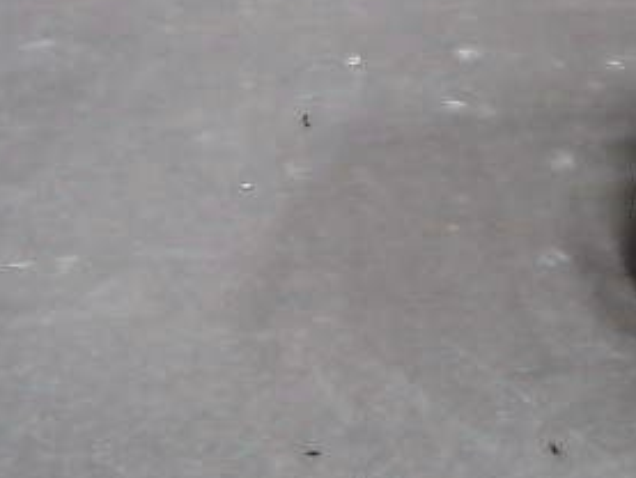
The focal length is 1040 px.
Based on this photo, what's the distance between the spot at column 145, row 228 and the spot at column 425, row 116? (Unit: centimeters) Round it. Number only.
16
Based on this photo, what's the distance between the spot at column 315, row 368 and the spot at column 543, row 201? (Unit: centimeters) Round it. Number only.
15
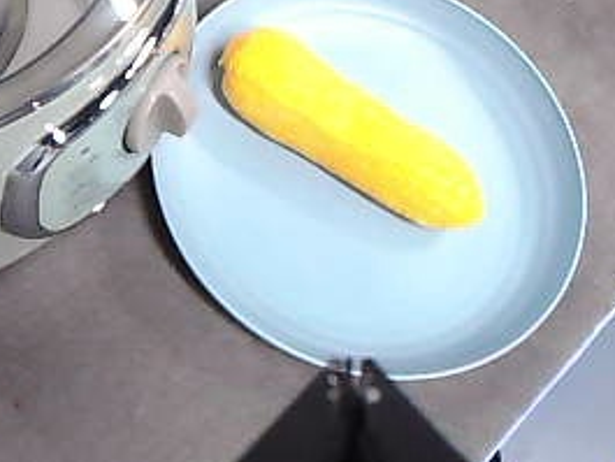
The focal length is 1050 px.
Based on this photo, what's the distance between the spot at column 31, row 135 and the spot at column 126, row 242? (Unit: centimeters) Round it. Number only.
13
Based on this photo, what's the distance between the spot at column 45, row 226 and the spot at column 527, row 19? (Unit: centimeters) Round it. Number only.
28
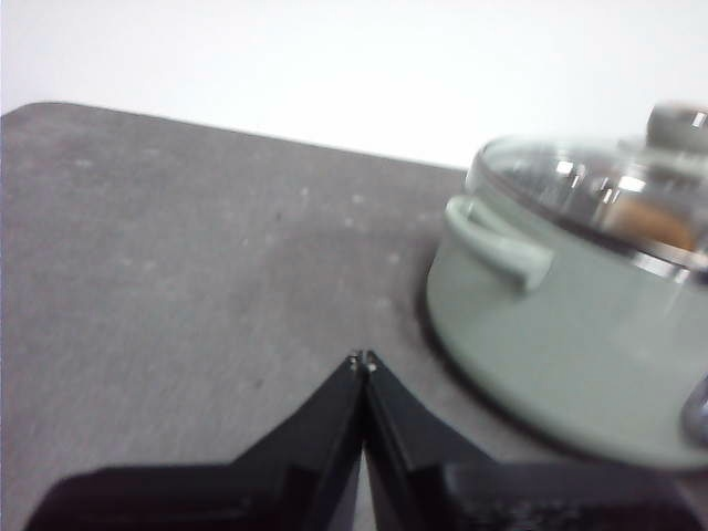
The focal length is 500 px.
Based on this photo, what's the distance between the spot at column 641, row 381 and the spot at column 60, row 233? (Unit: centimeters) Round it. Number only.
43
Based on this photo, what's the distance between the spot at column 179, row 468 and the spot at column 551, row 427? (Unit: centimeters) Round it. Number only.
29
